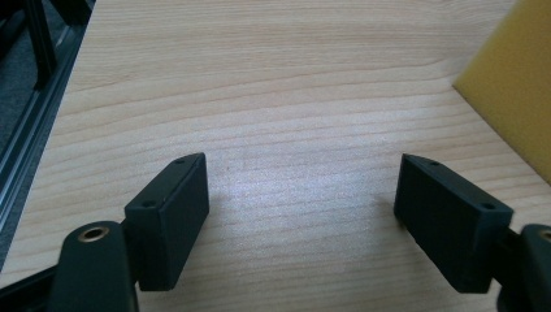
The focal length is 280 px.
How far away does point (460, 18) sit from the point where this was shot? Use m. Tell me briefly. Seen from the camera, point (460, 18) lies at a depth of 0.161 metres.
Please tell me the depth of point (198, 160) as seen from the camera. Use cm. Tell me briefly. Measured from the camera, point (198, 160) is 8.2 centimetres away.
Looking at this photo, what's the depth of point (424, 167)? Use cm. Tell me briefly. Point (424, 167) is at a depth of 8.0 centimetres.
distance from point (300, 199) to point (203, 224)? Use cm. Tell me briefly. The vector from point (300, 199) to point (203, 224) has a length of 3.7 centimetres.
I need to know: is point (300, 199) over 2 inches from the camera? Yes.
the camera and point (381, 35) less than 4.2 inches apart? No.
